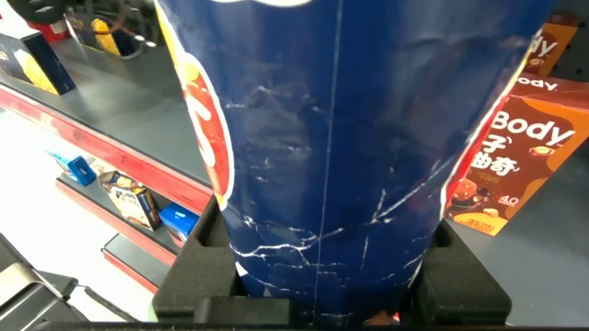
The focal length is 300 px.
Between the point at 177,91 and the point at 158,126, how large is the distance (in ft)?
0.319

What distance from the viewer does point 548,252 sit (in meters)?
0.321

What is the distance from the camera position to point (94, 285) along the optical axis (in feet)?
4.532

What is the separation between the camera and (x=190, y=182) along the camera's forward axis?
39.1 cm

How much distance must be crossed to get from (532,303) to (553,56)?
0.255 meters

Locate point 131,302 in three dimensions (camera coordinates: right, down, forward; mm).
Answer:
(-735, 609, 1346)

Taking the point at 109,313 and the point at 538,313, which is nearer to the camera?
the point at 538,313

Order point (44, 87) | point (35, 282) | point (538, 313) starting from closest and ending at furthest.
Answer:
point (538, 313) → point (35, 282) → point (44, 87)

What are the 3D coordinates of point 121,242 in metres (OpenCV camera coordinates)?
(-0.808, 0.348, 1.393)

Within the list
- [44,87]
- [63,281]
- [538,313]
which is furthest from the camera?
[63,281]

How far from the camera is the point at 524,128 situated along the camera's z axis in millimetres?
231

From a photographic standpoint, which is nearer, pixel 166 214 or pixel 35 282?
pixel 35 282

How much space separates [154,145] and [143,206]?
0.357 m

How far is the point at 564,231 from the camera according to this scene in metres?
0.339

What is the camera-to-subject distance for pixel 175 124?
1.565 ft

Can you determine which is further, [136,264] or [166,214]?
[136,264]

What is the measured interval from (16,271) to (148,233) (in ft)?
1.320

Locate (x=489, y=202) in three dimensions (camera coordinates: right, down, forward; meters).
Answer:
(0.194, 0.036, 0.302)

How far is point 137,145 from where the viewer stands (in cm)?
44.5

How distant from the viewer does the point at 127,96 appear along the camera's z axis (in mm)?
541

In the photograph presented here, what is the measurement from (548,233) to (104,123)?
628 millimetres

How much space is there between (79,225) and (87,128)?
128.9cm

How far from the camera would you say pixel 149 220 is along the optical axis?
0.773 metres
